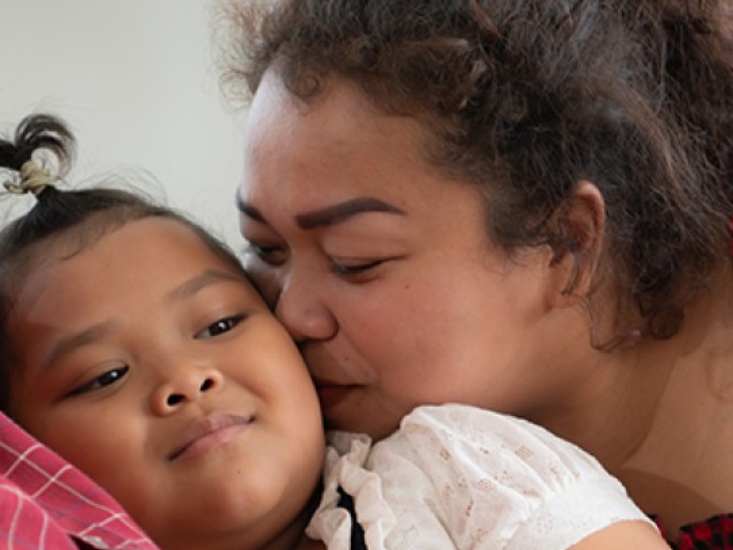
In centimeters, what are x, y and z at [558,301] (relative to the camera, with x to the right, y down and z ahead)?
(13, 2, 127)

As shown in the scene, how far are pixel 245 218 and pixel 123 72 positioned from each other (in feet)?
4.27

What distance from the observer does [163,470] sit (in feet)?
3.60

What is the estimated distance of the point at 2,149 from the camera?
129 cm

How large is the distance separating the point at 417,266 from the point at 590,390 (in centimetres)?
18

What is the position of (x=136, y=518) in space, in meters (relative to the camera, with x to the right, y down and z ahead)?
(-0.14, 0.14, 1.11)

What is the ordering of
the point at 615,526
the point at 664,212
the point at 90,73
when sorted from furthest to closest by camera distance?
the point at 90,73, the point at 664,212, the point at 615,526

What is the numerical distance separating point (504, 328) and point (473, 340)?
3 centimetres

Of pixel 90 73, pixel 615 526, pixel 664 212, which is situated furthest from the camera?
pixel 90 73

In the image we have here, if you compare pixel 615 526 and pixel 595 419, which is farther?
pixel 595 419

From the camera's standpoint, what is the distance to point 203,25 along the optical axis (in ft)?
8.57

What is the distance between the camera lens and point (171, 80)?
2.59 meters

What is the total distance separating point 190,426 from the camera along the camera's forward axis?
111 cm

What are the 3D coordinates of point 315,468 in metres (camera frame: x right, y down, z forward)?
(-0.03, 0.12, 1.16)

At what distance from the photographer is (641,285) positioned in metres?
1.29

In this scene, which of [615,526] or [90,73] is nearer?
[615,526]

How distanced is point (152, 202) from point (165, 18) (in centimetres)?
133

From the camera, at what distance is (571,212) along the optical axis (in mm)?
1270

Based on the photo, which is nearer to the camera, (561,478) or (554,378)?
(561,478)

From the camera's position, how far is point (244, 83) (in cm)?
144

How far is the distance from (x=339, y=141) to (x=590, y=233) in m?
0.19

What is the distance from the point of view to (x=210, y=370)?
3.71 ft

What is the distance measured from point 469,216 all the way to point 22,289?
292mm
